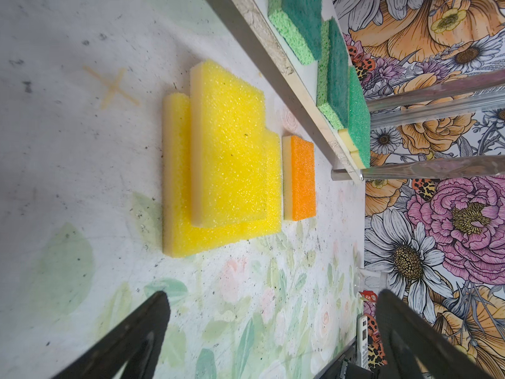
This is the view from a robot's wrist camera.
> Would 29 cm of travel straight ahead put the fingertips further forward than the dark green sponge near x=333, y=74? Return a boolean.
True
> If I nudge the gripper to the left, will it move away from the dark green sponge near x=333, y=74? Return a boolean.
True
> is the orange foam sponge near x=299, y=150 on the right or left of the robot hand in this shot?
right
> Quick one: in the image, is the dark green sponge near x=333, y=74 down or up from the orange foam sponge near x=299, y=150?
up
